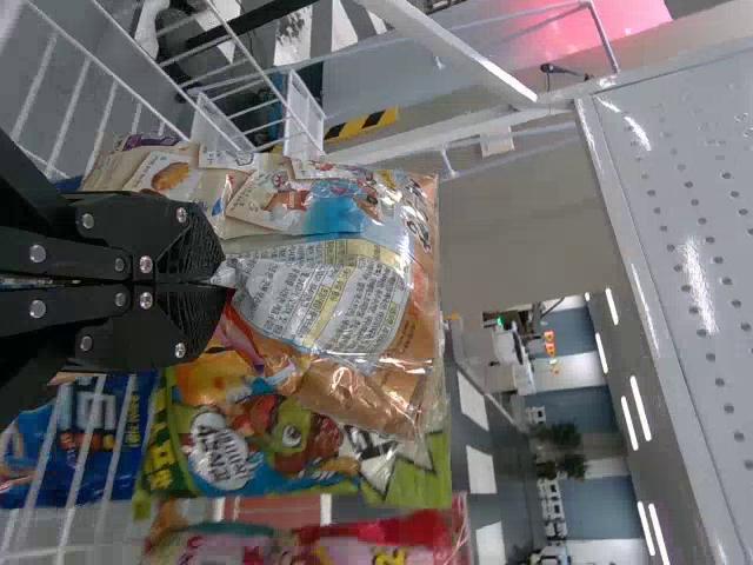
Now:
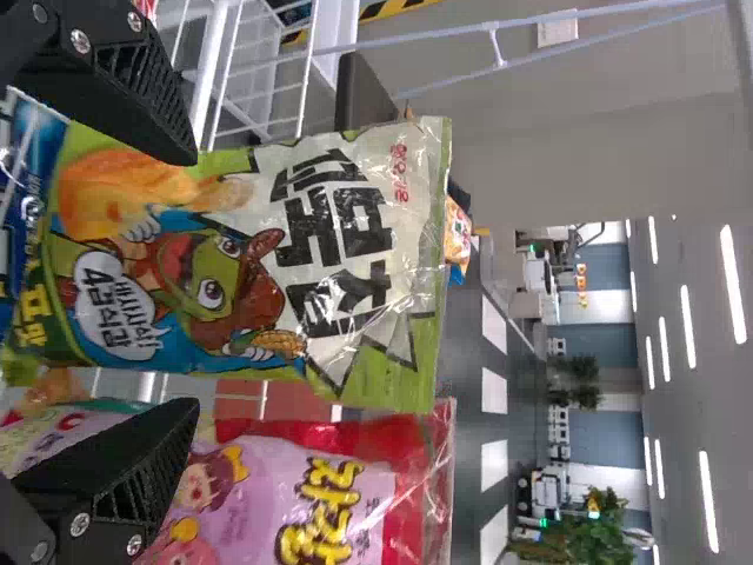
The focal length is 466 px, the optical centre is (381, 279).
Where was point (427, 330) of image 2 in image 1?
[440, 443]
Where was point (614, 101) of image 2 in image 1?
[553, 200]
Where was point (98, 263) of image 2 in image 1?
[208, 420]
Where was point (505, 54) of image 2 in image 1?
[455, 167]
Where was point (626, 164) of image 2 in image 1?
[571, 249]
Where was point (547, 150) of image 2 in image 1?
[502, 242]
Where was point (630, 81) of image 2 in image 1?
[563, 183]
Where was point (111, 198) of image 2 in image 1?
[215, 374]
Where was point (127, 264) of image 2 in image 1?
[229, 419]
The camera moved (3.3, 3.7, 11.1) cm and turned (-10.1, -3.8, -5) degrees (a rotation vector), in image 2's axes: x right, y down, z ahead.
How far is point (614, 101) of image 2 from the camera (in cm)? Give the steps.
In image 1: (553, 200)
Lens distortion: small
Without the rotation = (553, 200) rotated by (10.1, 3.8, 5) degrees = (608, 127)
Parallax in y = 127 − 101 = 26 px
Pixels from centre = 127 − 279 = -152 px
Depth = (focal length × move down − pixels from centre × move ahead) / parallax = (466 × 3.7 − (-152) × 11.1) / 26 = (1724.2 − (-1687.2)) / 26 = 3411.4 / 26 = 131.2 cm
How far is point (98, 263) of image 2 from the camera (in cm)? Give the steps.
In image 1: (208, 420)
Lens distortion: small
Without the rotation = (208, 420) rotated by (10.1, 3.8, 5) degrees = (240, 319)
Parallax in x = 240 − 98 = 142 px
Pixels from centre = 240 − 381 = -141 px
Depth = (focal length × move right − pixels from centre × move ahead) / parallax = (466 × 3.3 − (-141) × 11.1) / 142 = (1537.8 − (-1565.1)) / 142 = 3102.9 / 142 = 21.9 cm
